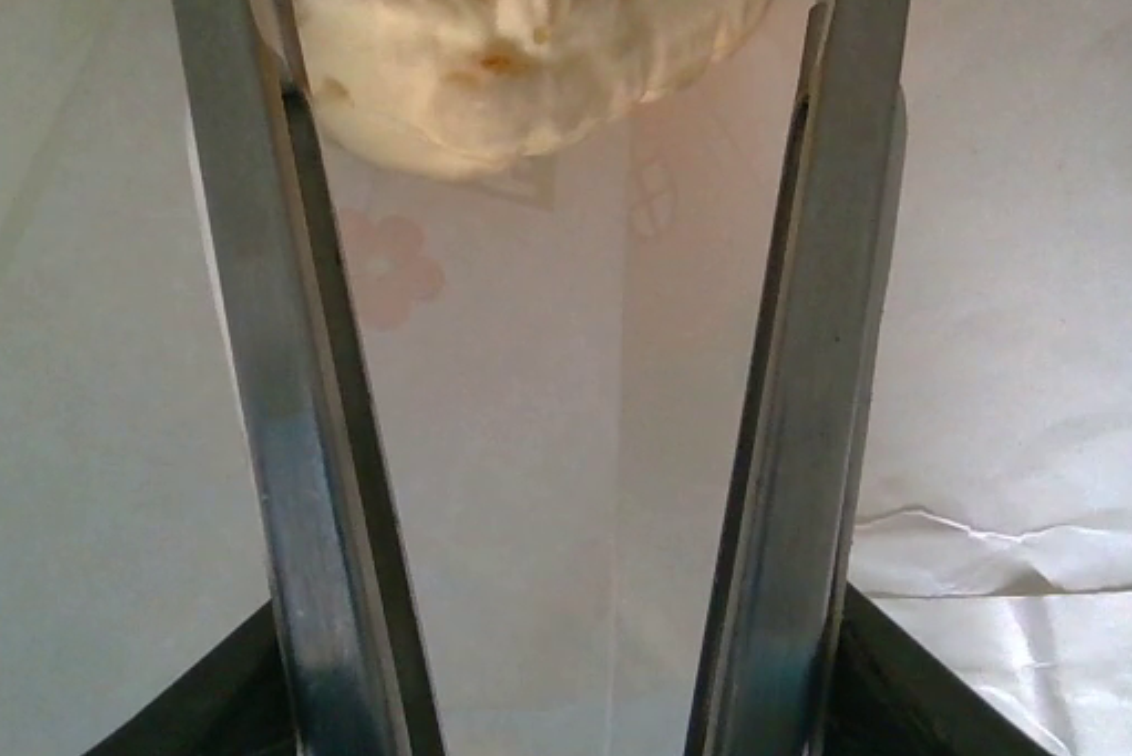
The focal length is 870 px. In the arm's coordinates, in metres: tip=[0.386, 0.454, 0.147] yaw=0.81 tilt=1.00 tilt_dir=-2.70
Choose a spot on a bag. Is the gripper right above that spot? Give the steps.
Bag: at (1084, 225)
Where the gripper would land: (1126, 402)
Gap right in the picture ≈ -0.010 m
Gap up in the picture ≈ 0.034 m
Picture right, in the arm's axes = (cos(yaw), sin(yaw)) = (cos(0.81), sin(0.81)) = (0.689, 0.724)
Picture up, in the arm's axes = (-sin(yaw), cos(yaw)) = (-0.724, 0.689)
Move = gap right × picture right + gap up × picture up = -0.010 × (0.689, 0.724) + 0.034 × (-0.724, 0.689) = (-0.032, 0.016) m
New position = tip + move = (0.386, 0.454) + (-0.032, 0.016) = (0.354, 0.470) m
Distance to move = √((-0.032)² + 0.016²) = 0.036 m
Lined up (within 0.02 m)? 0.036 ≥ 0.02, so no
